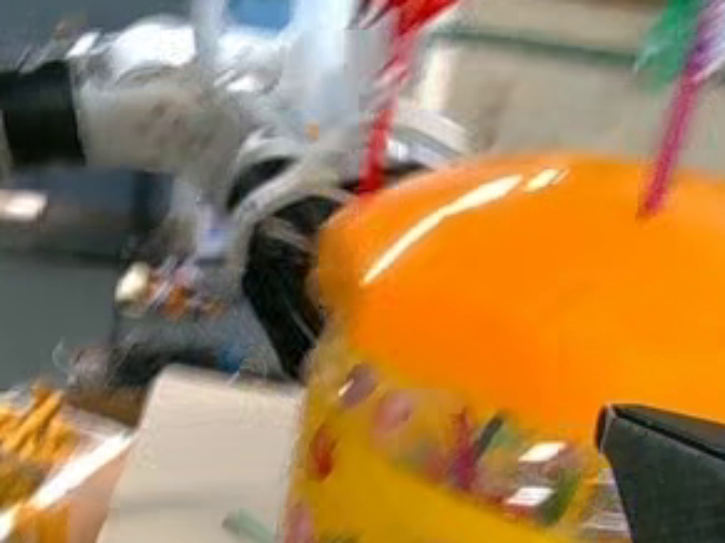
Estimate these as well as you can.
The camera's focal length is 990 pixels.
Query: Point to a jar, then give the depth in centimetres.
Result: (576, 541), 19.7 cm
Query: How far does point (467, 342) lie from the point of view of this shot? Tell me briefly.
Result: From where the picture was taken, point (467, 342) is about 20.3 cm away.
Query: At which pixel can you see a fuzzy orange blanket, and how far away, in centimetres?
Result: I can't see the fuzzy orange blanket here.
